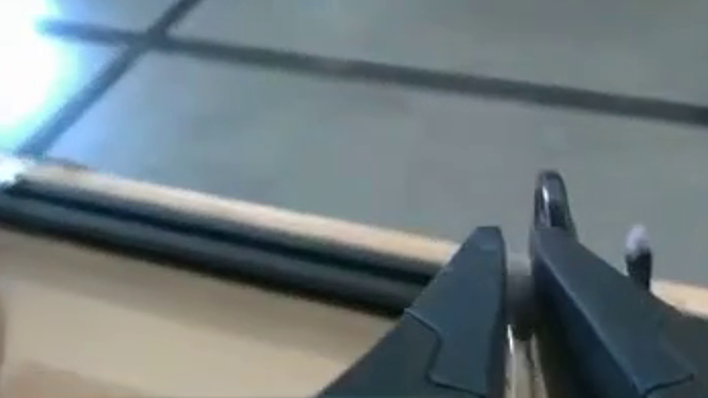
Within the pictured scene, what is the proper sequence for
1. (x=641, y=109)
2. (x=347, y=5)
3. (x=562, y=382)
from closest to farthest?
1. (x=562, y=382)
2. (x=641, y=109)
3. (x=347, y=5)

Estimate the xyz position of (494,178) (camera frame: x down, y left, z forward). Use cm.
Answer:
(-4.6, -31.5, 145.2)

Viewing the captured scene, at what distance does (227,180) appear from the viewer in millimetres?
1602

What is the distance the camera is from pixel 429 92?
167.5 cm

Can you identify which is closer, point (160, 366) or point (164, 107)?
point (160, 366)

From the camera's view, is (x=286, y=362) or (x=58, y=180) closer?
(x=286, y=362)

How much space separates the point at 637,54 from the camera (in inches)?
65.34

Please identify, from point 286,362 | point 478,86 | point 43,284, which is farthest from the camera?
point 478,86

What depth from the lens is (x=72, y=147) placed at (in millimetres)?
1786

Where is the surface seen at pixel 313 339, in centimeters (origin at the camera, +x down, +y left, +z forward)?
(5.5, 1.5, 27.3)

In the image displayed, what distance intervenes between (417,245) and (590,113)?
1.400 m

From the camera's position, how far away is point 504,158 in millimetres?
1488

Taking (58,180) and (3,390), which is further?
(58,180)

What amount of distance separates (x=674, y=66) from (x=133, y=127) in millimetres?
1410

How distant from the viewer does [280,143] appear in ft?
5.426

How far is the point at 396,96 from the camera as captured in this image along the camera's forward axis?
5.550ft

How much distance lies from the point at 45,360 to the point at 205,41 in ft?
5.972

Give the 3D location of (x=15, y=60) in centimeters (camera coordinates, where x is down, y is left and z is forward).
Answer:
(-41.8, 98.7, 212.0)

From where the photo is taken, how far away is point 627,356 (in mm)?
63

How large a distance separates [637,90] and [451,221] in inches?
24.27

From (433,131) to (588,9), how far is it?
670 millimetres

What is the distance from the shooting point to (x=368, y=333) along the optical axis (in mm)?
269

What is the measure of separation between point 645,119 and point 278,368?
1455 millimetres
